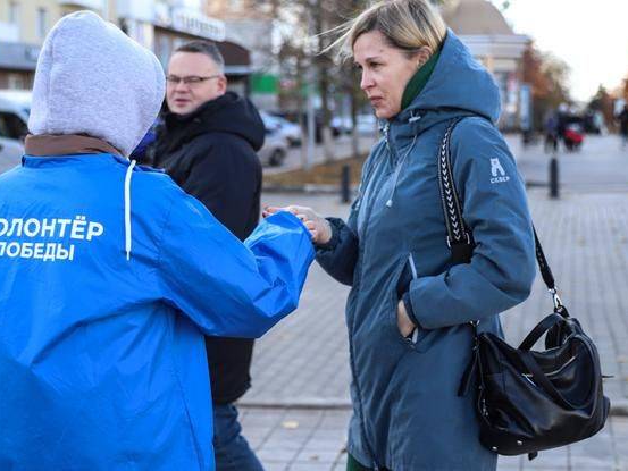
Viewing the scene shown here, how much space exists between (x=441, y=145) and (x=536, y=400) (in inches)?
26.2

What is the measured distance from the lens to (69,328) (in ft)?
7.18

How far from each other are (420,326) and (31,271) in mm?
996

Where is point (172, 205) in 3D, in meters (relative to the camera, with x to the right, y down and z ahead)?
(-0.30, -0.06, 2.27)

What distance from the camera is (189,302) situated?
2314 millimetres

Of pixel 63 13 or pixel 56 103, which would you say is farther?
pixel 63 13

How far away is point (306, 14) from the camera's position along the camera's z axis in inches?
1123

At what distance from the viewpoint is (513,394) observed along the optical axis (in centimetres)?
266

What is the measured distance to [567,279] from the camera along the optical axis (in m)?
10.9

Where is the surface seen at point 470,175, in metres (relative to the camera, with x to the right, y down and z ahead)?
(0.38, -0.15, 2.68)

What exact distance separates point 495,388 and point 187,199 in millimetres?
912

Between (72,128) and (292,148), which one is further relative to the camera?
(292,148)

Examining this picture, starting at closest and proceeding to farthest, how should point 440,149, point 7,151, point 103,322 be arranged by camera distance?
point 103,322, point 440,149, point 7,151

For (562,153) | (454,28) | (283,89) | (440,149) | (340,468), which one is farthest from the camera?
(562,153)

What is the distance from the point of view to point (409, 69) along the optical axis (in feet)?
9.38

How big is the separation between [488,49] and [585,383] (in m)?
7.51

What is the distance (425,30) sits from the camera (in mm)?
2832

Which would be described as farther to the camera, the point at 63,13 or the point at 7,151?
the point at 63,13

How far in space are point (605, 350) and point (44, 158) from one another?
595cm

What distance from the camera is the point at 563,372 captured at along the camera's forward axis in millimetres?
2688

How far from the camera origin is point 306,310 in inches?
380

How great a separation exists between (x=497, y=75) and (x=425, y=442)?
20.3m

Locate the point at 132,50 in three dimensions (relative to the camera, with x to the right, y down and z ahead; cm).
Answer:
(-40, -41, 241)
